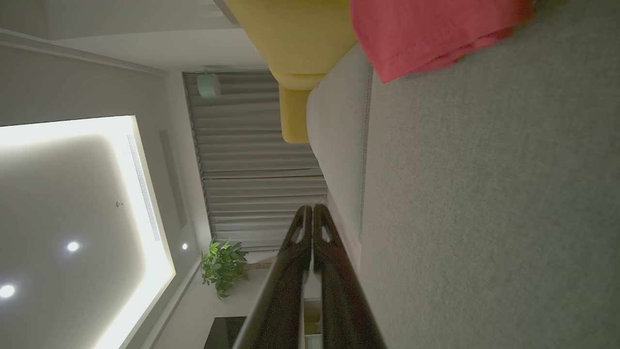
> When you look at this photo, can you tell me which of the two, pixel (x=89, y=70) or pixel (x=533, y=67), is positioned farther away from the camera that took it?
pixel (x=89, y=70)
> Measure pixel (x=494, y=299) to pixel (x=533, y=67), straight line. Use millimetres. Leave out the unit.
127
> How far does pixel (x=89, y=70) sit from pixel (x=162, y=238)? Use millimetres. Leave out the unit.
2106
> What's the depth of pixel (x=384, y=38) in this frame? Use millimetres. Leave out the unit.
189
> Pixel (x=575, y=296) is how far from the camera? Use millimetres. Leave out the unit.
97
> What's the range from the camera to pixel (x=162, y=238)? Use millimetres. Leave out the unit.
3262
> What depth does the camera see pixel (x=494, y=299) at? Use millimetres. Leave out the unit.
139
